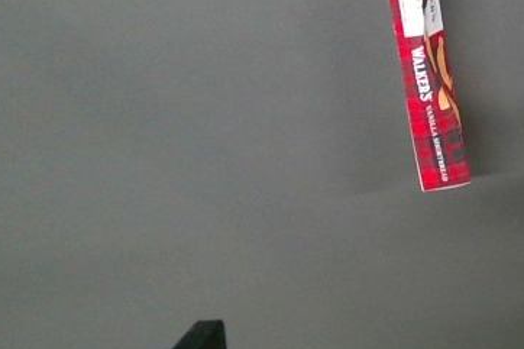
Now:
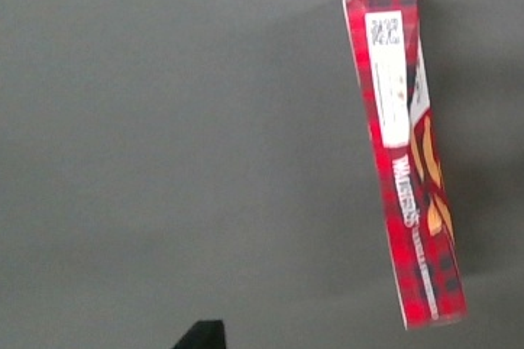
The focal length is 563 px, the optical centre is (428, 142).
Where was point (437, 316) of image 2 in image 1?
[447, 179]
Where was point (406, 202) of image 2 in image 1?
[422, 84]
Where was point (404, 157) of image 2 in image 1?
[421, 47]
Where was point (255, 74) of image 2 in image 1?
[305, 4]
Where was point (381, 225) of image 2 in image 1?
[404, 131]
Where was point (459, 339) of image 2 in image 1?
[469, 233]
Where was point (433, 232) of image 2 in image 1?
[443, 110]
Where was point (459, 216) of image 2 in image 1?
[468, 123]
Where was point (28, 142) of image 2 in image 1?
[130, 61]
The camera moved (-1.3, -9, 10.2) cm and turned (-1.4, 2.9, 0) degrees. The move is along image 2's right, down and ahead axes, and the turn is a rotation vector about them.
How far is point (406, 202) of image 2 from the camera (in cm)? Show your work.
In image 1: (422, 84)
Lens distortion: small
Without the rotation = (422, 84) rotated by (1.4, -2.9, 0) degrees = (393, 70)
Shift in y = 70 − 202 = -132 px
Pixels from centre = 70 − 142 = -72 px
Depth = (focal length × move down − pixels from centre × move ahead) / shift = (563 × (-9) − (-72) × 10.2) / (-132) = (-5067 − (-734.4)) / (-132) = -4332.6 / (-132) = 32.8 cm
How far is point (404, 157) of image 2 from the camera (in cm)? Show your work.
In image 1: (421, 47)
Lens distortion: small
Without the rotation = (421, 47) rotated by (1.4, -2.9, 0) degrees = (392, 33)
Shift in y = 33 − 157 = -124 px
Pixels from centre = 33 − 142 = -109 px
Depth = (focal length × move down − pixels from centre × move ahead) / shift = (563 × (-9) − (-109) × 10.2) / (-124) = (-5067 − (-1111.8)) / (-124) = -3955.2 / (-124) = 31.9 cm
